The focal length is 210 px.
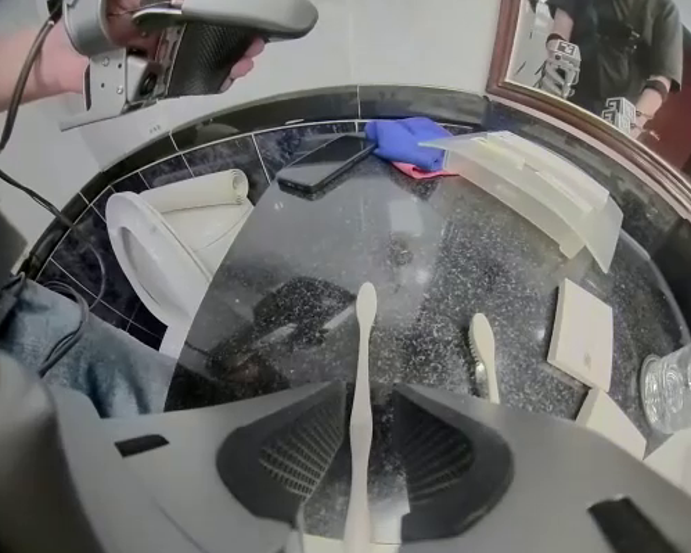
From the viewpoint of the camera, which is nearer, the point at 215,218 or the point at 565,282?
the point at 565,282

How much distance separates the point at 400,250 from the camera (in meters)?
0.185

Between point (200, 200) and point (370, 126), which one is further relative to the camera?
point (200, 200)

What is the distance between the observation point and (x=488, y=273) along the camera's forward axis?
158 millimetres

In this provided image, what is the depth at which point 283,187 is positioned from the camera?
0.275 m

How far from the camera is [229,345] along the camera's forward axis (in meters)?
0.152

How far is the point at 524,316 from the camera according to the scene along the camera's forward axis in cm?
13.0

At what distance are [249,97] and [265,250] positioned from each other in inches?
14.13

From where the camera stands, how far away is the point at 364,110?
325mm

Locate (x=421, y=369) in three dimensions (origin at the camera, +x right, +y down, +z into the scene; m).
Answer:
(0.049, 0.062, 0.125)

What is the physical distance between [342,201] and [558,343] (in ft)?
0.819

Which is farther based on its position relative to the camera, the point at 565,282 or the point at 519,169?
the point at 519,169

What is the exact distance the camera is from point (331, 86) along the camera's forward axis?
0.300 m

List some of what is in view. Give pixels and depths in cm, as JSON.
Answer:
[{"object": "toothbrush", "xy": [367, 302], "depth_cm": 15.2}]

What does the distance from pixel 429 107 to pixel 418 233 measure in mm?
294

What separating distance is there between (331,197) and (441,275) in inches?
6.29

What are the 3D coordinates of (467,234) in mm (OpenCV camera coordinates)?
(122, -43, 187)

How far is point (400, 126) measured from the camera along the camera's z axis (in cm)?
30.5
